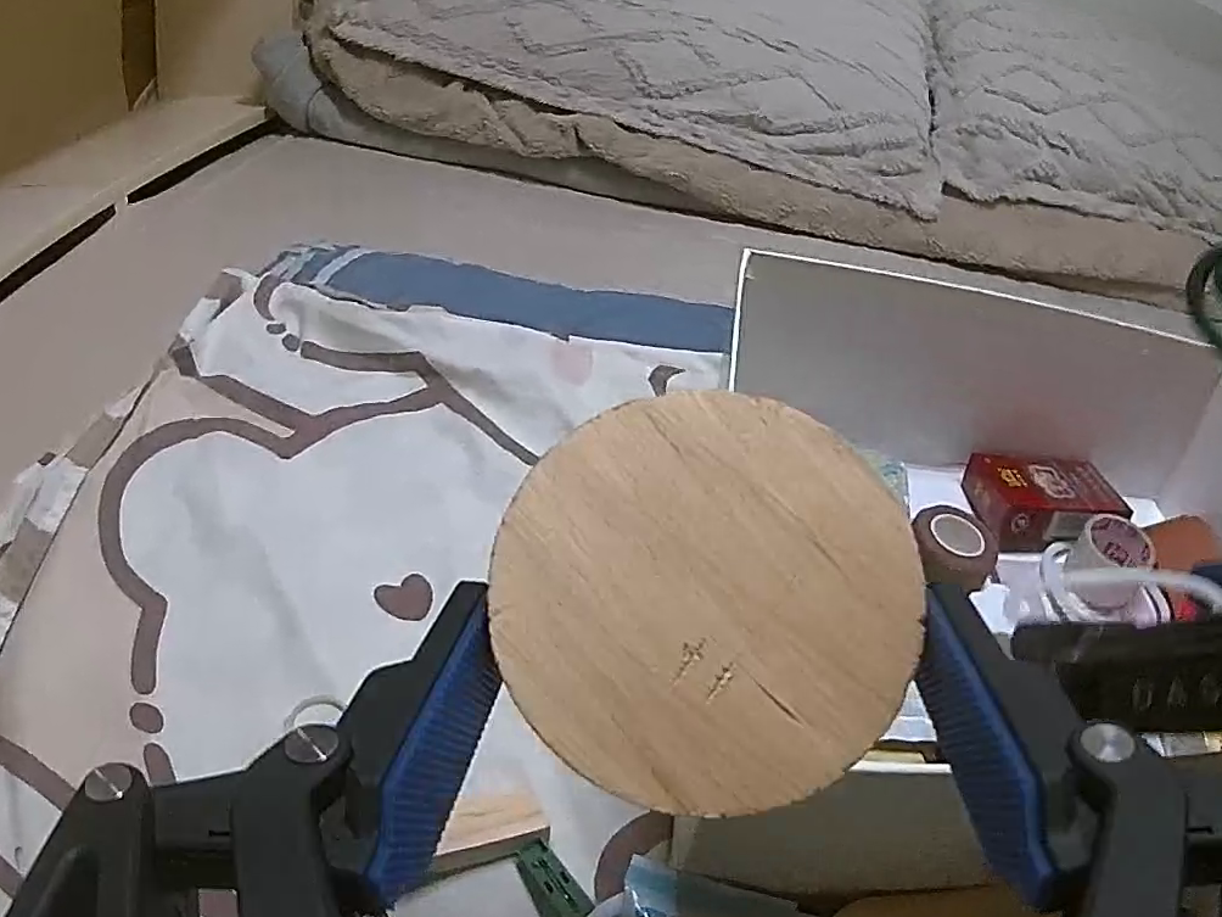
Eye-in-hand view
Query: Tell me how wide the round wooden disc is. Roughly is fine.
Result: About 62 millimetres
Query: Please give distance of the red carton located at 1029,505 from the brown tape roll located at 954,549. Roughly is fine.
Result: About 62 millimetres
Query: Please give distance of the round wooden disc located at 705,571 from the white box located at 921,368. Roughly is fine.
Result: About 303 millimetres
